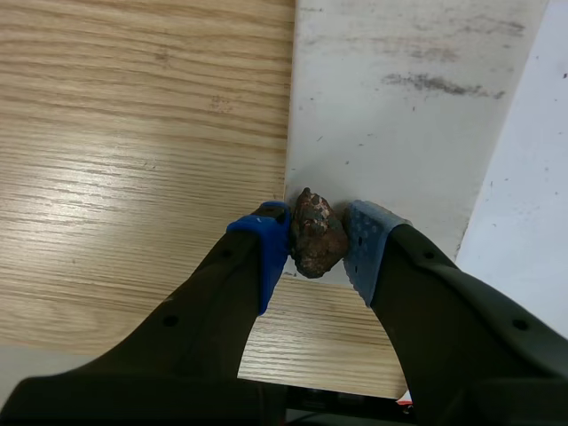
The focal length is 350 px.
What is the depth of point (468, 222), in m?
0.115
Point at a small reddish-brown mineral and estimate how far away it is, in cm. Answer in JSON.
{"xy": [318, 237], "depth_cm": 12.4}
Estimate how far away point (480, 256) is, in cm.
13.0
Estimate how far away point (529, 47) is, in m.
0.088
